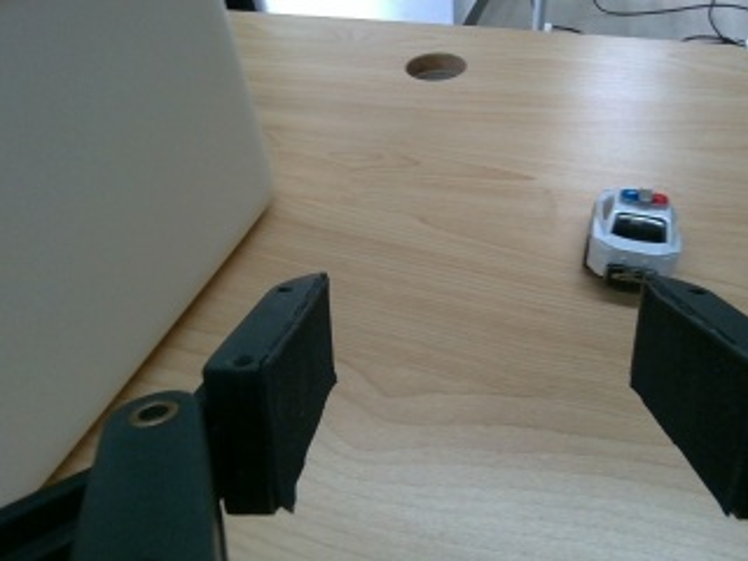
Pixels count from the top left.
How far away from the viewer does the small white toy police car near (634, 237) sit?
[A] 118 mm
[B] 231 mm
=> B
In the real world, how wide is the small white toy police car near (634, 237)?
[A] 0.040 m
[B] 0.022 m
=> A
